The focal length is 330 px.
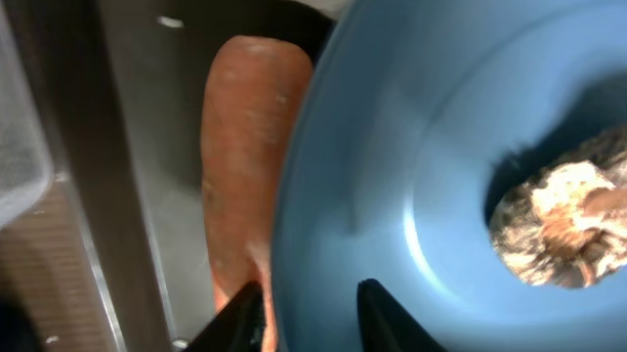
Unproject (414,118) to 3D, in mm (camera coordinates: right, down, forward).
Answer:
(30, -17, 99)

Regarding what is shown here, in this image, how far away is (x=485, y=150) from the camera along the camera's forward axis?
104mm

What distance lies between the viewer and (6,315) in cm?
11.8

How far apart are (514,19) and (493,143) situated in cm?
3.5

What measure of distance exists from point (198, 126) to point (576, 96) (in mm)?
114

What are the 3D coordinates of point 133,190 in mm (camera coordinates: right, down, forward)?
(-57, 5, 105)

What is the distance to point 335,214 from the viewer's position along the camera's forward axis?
9.9 centimetres

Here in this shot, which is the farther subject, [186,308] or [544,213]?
[186,308]

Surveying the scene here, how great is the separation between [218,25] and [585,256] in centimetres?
12.7

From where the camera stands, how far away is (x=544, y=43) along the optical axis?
93 millimetres

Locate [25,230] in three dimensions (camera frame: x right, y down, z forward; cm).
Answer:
(-9.5, 1.8, 10.7)

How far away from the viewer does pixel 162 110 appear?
97 mm

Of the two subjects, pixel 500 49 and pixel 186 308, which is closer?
pixel 500 49

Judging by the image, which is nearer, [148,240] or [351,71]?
[351,71]

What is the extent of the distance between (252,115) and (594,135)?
103 millimetres

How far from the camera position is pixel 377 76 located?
0.091 metres

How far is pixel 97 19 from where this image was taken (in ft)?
0.285

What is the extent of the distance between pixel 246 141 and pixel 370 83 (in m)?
0.037

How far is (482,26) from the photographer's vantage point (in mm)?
89

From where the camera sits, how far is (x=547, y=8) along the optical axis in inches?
3.55

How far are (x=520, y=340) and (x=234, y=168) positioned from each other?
5.31 inches
